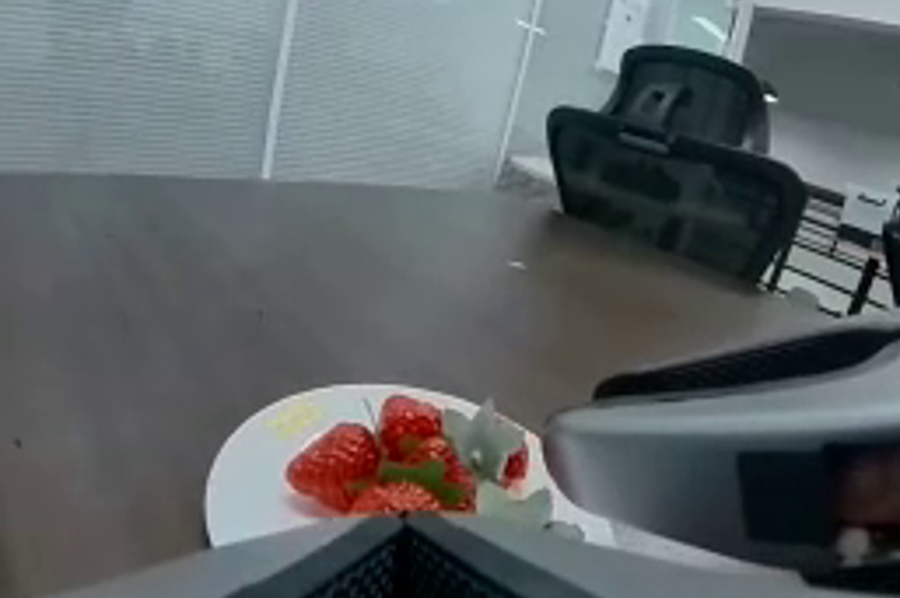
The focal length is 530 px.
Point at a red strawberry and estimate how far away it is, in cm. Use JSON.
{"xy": [330, 463], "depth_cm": 17.8}
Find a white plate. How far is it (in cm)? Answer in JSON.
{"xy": [243, 501], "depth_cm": 17.4}
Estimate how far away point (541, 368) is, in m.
0.344
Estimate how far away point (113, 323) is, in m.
0.288
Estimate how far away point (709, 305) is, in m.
0.579
